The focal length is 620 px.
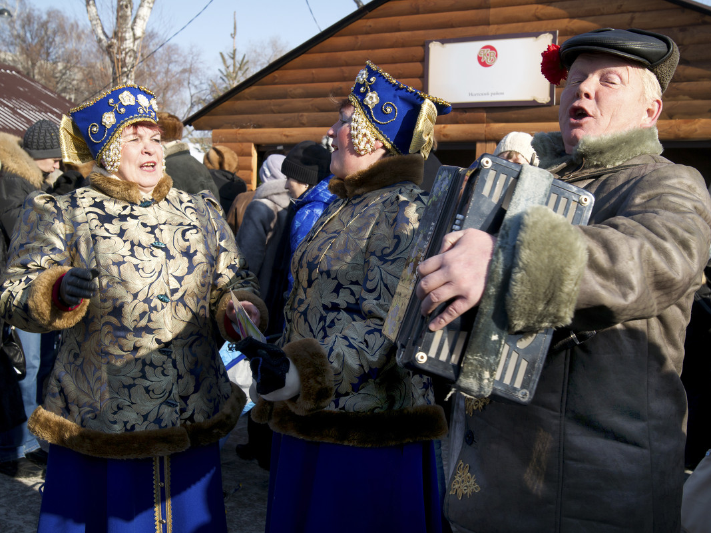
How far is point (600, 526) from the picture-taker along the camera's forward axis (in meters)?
1.46

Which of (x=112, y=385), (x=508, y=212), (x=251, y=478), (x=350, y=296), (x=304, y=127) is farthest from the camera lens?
(x=304, y=127)

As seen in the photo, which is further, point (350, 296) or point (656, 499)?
point (350, 296)

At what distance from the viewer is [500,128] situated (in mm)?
8810

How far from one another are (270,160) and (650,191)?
4.11 meters

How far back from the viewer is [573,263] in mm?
1091

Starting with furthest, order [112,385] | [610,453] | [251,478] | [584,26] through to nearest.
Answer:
[584,26] → [251,478] → [112,385] → [610,453]

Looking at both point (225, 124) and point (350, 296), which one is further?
point (225, 124)

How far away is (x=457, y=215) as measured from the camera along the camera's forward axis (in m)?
1.30

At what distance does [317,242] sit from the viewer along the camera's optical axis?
85.6 inches

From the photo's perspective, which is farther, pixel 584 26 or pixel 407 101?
pixel 584 26

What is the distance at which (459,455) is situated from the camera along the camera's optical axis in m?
1.70

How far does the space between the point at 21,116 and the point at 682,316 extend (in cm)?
1585

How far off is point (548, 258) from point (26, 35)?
35.6 m

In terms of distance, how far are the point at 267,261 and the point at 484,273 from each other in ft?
10.1

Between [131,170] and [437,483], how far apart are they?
1.71 meters

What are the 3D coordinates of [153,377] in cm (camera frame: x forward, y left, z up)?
(238, 77, -42)

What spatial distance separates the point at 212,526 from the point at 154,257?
1099mm

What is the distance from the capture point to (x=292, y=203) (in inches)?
158

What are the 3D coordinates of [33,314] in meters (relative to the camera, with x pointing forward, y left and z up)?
(2.24, 1.15, -0.17)

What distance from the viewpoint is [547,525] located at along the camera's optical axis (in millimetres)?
1498

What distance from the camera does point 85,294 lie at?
214cm

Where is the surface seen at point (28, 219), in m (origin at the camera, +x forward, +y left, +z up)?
(2.44, 1.28, 0.18)
